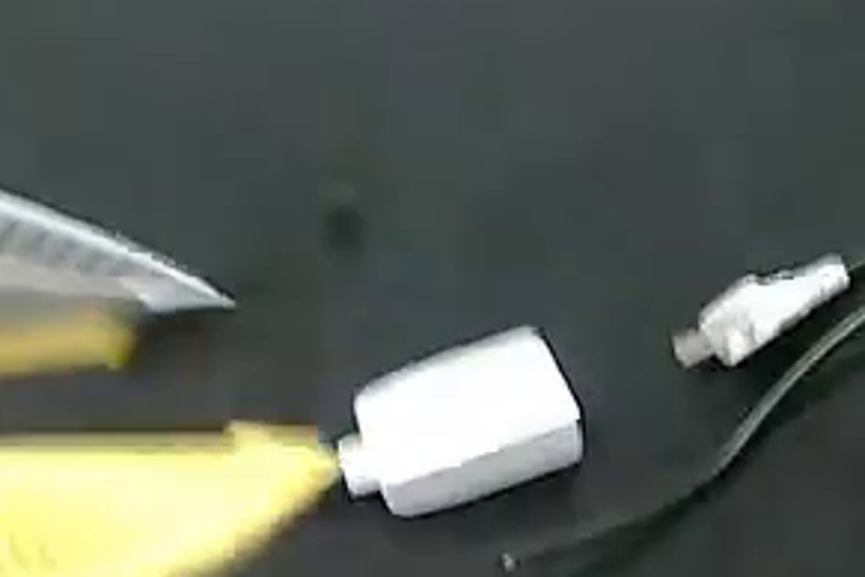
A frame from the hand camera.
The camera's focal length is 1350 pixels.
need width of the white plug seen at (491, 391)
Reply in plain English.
The white plug seen at (491, 391): about 3.6 cm.

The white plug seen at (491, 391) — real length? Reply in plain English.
About 5.8 cm, I think.

